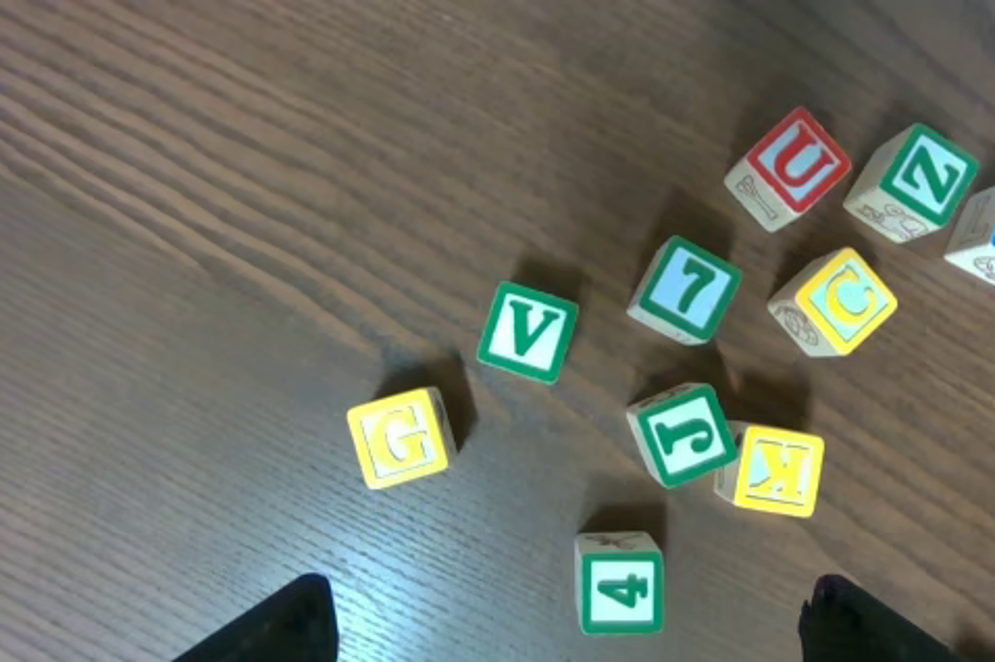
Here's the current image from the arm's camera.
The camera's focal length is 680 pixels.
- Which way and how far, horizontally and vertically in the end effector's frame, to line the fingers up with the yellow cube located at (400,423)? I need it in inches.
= left 2.3; down 1.9
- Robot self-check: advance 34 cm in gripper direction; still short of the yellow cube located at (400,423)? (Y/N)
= N
